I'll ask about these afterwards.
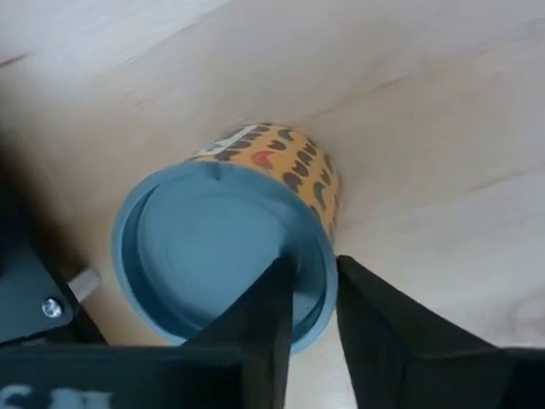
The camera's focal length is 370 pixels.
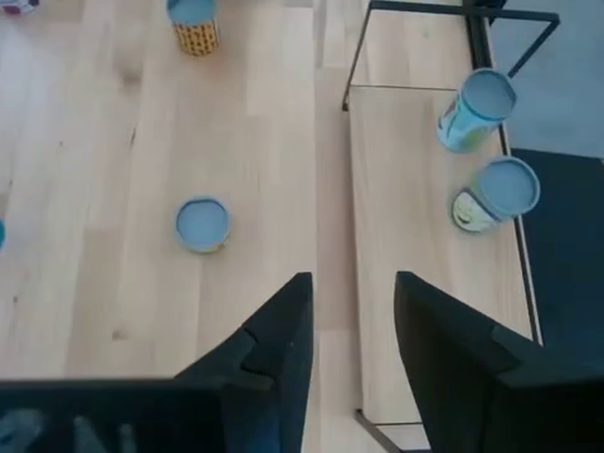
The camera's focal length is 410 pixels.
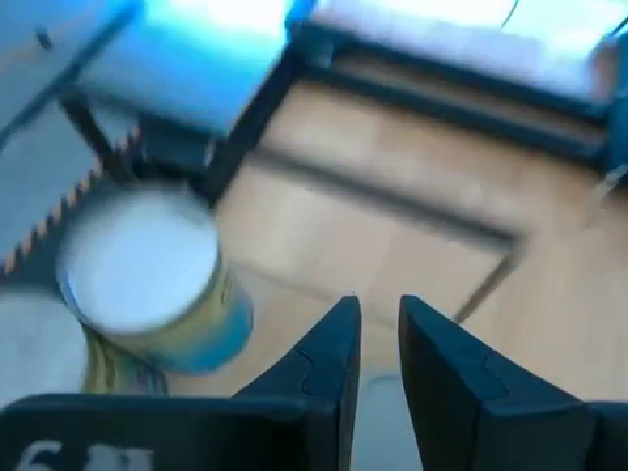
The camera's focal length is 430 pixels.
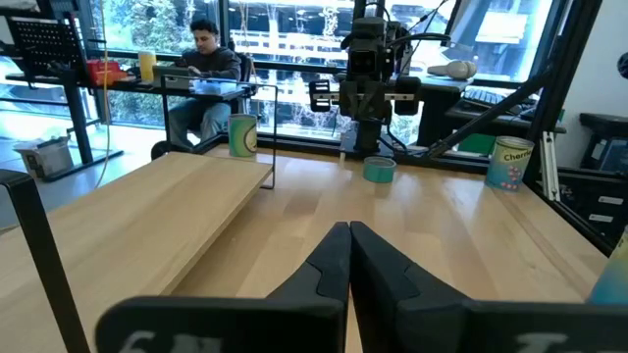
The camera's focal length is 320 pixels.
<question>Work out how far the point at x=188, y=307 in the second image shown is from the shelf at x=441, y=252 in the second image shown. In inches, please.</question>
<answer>12.0 inches</answer>
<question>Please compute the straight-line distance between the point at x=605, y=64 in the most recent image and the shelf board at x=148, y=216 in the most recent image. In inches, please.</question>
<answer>133.9 inches</answer>
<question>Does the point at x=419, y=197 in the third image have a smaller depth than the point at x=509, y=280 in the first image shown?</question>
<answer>no</answer>
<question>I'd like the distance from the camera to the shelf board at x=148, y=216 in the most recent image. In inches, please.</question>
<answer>14.7 inches</answer>
